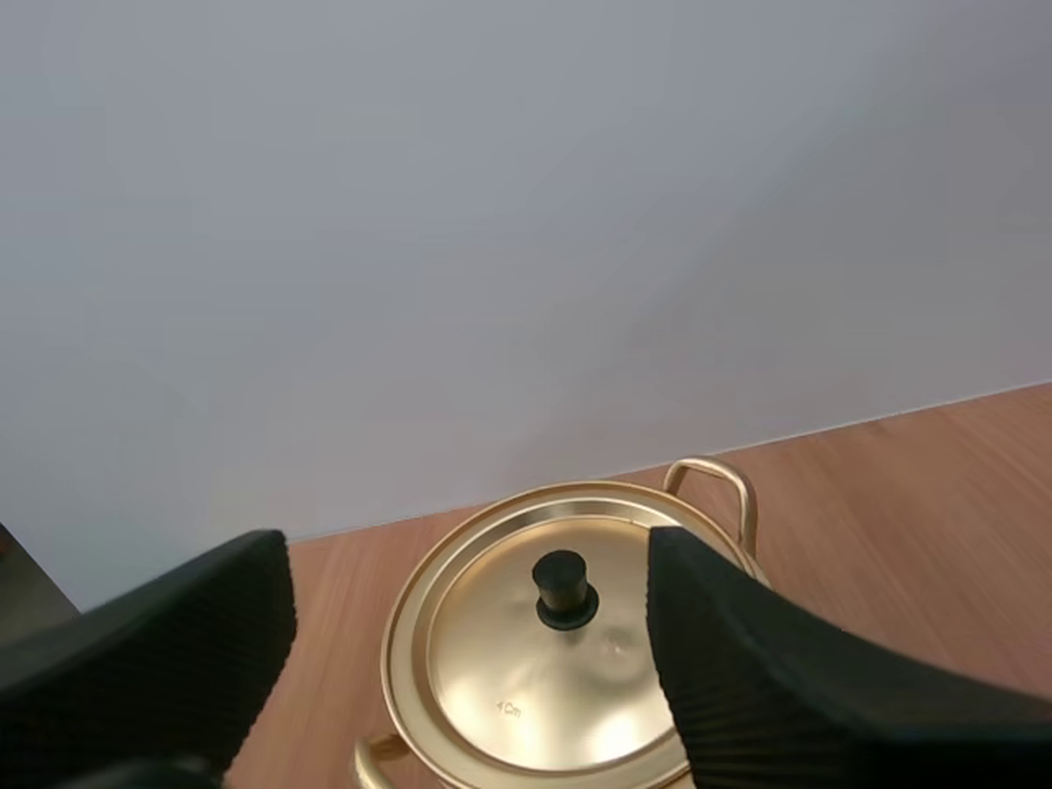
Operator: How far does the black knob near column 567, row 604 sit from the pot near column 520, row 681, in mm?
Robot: Somewhere around 36 millimeters.
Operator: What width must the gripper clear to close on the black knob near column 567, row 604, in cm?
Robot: Around 2.3 centimeters, I'd say.
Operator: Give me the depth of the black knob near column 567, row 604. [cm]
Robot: It's roughly 26.7 centimeters from the lens.
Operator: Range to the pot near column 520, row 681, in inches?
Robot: Depth: 10.0 inches.
